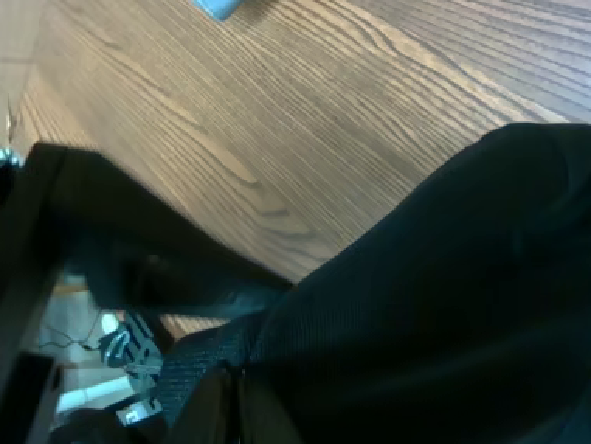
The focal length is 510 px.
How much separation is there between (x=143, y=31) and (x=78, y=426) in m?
0.40

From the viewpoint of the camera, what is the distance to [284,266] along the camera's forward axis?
432 mm

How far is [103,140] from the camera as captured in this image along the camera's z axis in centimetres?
58.4

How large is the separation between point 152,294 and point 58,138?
23.00 inches

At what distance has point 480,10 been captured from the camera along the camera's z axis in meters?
0.33

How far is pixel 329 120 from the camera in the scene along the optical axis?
397 mm

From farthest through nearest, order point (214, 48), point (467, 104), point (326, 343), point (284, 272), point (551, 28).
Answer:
point (214, 48)
point (284, 272)
point (467, 104)
point (551, 28)
point (326, 343)

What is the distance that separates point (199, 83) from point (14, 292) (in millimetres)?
405

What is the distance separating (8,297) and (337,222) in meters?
0.31

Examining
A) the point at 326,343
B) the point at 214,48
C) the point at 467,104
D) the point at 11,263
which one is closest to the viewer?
the point at 11,263

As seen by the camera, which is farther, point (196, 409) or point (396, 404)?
point (396, 404)

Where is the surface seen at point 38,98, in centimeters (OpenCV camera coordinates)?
(-37.1, -17.8, 68.0)

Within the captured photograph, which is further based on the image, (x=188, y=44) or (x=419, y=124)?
(x=188, y=44)

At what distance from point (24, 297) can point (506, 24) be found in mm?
314

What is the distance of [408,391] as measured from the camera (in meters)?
0.14

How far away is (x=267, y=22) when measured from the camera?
427 mm

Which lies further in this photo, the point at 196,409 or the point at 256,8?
the point at 256,8

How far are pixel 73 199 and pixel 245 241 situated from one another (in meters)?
0.34

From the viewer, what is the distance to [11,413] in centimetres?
13.0

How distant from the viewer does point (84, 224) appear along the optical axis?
119 millimetres

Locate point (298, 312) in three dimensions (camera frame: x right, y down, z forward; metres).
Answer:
(0.000, 0.024, 0.133)

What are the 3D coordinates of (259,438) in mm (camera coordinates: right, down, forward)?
(-5, 28, 65)

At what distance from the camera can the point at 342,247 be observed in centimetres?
39.7
